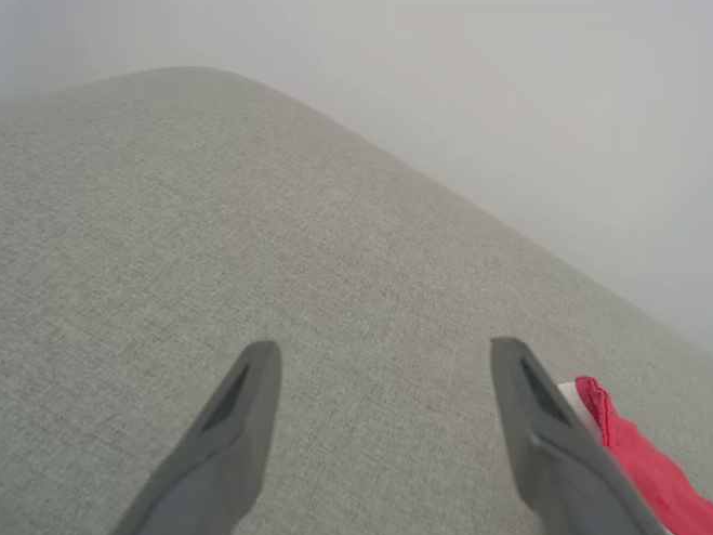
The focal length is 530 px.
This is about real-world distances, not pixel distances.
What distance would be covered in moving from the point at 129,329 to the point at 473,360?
170 mm

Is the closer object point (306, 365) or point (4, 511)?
point (4, 511)

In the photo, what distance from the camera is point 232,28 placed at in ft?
2.151

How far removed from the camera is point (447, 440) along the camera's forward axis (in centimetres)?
24.5

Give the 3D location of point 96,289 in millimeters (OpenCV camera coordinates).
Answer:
(-116, 10, 244)

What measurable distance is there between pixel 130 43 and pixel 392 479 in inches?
26.86

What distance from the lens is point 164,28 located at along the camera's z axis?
2.222 feet

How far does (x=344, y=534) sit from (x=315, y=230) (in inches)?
6.98

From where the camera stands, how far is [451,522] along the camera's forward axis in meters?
0.218

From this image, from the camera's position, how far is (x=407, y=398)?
0.254m

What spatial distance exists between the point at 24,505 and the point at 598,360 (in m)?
0.299

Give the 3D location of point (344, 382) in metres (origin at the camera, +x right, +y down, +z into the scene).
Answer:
(-0.005, 0.054, 0.249)

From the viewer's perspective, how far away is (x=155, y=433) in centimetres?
20.6

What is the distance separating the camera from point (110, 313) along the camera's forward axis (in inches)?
9.37

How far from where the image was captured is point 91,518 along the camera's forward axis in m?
0.180

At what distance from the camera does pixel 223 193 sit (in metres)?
0.324

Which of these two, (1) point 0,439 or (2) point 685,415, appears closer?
(1) point 0,439

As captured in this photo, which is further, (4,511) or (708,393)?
(708,393)

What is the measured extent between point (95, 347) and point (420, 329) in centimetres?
15.7

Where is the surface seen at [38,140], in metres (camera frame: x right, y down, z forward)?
(-0.182, -0.073, 0.313)

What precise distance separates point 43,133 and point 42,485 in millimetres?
218
